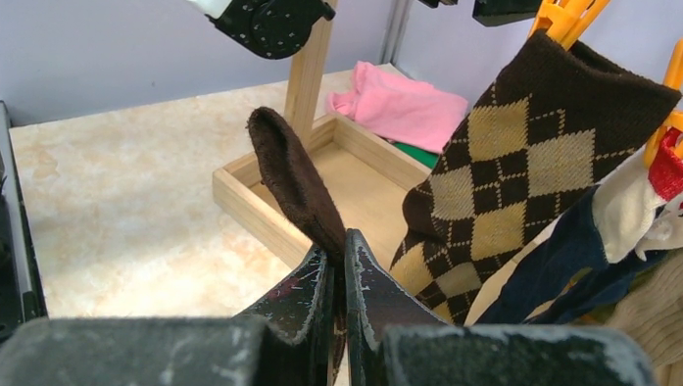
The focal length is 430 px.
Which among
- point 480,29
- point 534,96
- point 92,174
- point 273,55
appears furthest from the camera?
point 480,29

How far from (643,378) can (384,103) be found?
720 millimetres

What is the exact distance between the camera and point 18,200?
0.514 metres

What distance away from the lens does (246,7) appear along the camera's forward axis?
0.981ft

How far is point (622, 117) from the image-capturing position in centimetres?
19.6

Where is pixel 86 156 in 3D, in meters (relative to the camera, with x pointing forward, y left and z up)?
(0.583, 0.347, 0.050)

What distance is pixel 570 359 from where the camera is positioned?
3.2 centimetres

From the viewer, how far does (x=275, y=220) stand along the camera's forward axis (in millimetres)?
493

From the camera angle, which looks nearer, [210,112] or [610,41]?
[610,41]

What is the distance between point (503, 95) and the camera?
0.722 feet

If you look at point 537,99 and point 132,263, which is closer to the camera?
point 537,99

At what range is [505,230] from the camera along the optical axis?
0.880 feet

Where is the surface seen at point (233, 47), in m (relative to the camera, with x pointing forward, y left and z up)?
(0.772, 0.196, 0.266)

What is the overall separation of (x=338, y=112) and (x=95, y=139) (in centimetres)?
35.5

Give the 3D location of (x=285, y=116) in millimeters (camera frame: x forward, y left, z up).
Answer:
(545, 71, 99)

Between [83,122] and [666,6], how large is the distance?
82.8cm

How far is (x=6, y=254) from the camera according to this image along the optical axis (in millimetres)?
443

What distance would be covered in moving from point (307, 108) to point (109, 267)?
0.966 feet

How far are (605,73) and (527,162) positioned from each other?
0.203 ft

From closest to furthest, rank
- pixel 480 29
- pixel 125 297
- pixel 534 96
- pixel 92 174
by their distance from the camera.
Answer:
1. pixel 534 96
2. pixel 125 297
3. pixel 92 174
4. pixel 480 29

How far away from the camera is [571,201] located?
233 millimetres

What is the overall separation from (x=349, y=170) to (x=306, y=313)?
56.7 centimetres
